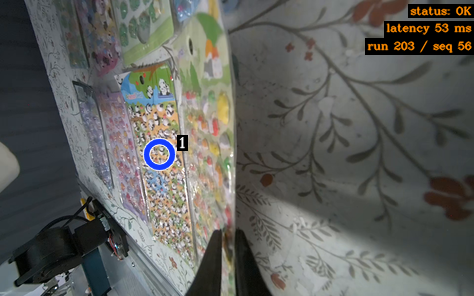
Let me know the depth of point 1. 19.4 cm
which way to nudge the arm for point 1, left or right left
